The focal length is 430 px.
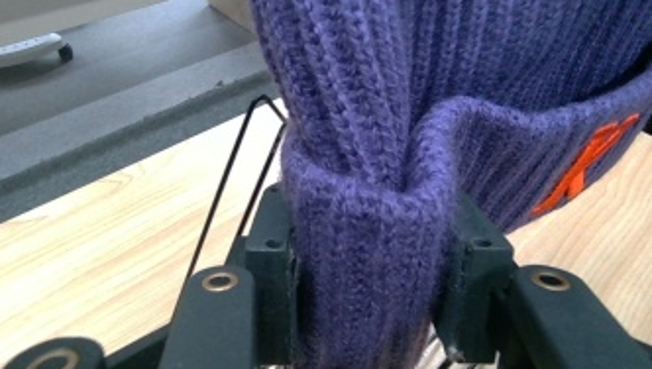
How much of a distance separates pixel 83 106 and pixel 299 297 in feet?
5.239

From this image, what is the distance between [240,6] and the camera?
6.015 ft

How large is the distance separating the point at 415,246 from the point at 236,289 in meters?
0.030

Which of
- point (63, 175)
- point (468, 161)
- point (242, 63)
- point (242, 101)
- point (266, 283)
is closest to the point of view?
point (266, 283)

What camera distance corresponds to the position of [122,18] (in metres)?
1.852

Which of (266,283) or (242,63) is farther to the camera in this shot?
(242,63)

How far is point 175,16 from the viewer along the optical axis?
189.0 centimetres

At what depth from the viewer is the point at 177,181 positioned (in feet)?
1.386

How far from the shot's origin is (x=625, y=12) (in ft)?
0.362

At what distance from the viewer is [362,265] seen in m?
0.071

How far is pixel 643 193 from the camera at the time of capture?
444mm

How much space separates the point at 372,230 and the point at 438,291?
20 millimetres

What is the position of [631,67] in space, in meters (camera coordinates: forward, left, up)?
(0.133, -0.094, 0.036)

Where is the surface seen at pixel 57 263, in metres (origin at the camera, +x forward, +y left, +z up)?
(0.351, 0.226, -0.067)

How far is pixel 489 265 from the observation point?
0.069 m

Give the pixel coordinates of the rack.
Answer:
(224,177)

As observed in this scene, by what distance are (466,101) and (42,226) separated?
410 mm

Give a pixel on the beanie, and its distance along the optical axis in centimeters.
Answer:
[372, 277], 7.2 centimeters

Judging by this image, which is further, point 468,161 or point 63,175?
point 63,175
